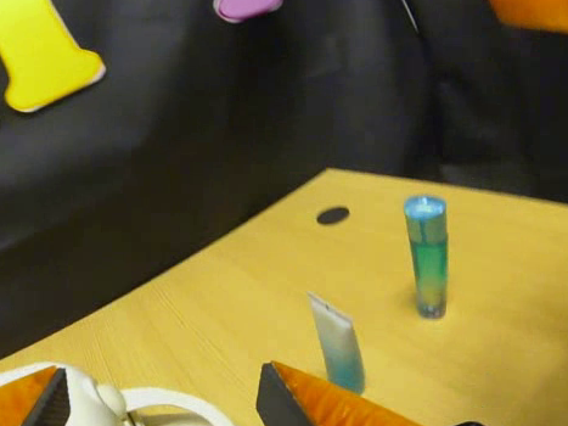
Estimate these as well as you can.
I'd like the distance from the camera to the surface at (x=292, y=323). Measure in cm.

I'd say 42 centimetres.

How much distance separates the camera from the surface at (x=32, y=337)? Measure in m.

That's 0.47 metres.

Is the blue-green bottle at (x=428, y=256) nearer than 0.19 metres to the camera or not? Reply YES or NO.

NO

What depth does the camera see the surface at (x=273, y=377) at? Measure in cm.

Roughly 13 centimetres.

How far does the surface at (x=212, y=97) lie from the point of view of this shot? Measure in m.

Somewhere near 0.56 metres.

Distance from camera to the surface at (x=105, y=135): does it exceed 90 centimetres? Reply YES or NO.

NO

